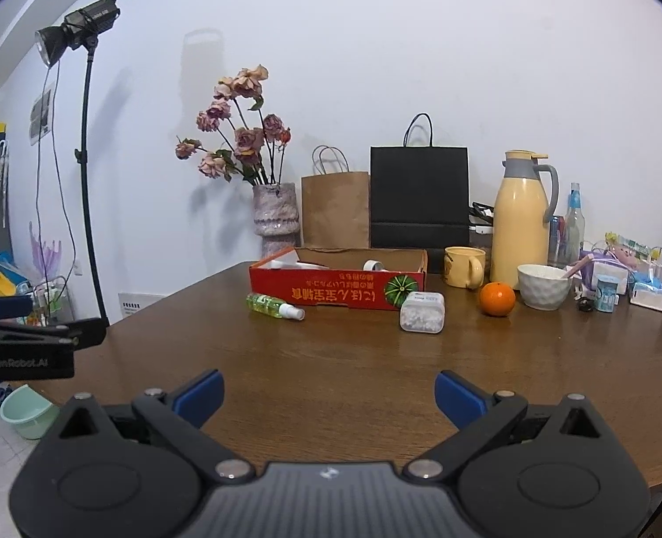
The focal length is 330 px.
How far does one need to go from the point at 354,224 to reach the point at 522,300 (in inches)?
19.11

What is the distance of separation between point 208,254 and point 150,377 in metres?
0.834

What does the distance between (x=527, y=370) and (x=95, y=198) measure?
1738 millimetres

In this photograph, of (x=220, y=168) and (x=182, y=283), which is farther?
(x=182, y=283)

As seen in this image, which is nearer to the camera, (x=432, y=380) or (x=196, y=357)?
(x=432, y=380)

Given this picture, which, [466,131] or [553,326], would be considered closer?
[553,326]

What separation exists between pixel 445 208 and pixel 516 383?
0.551 metres

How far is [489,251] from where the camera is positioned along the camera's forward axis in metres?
0.779

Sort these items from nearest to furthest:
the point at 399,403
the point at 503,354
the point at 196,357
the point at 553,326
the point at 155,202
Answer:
the point at 399,403 < the point at 503,354 < the point at 196,357 < the point at 553,326 < the point at 155,202

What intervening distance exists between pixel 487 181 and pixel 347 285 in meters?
0.570

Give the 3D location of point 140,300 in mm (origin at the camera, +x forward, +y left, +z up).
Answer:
(1305, 864, -128)

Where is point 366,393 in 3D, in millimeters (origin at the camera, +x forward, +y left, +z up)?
(330, -38, -132)

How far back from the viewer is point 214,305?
0.634m

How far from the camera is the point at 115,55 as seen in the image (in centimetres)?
107.1

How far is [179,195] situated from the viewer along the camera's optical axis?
1.128m

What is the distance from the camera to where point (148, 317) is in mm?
580

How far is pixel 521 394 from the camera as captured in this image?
0.297m

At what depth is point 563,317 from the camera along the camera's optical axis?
485 millimetres

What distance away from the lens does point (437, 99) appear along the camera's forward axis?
82.2 centimetres

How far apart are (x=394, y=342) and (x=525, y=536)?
0.424 meters

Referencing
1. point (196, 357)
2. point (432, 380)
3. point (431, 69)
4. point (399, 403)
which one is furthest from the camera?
point (431, 69)

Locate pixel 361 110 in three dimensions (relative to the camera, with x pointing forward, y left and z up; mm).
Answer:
(891, -90, 472)

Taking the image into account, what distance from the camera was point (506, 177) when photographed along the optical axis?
2.148 feet
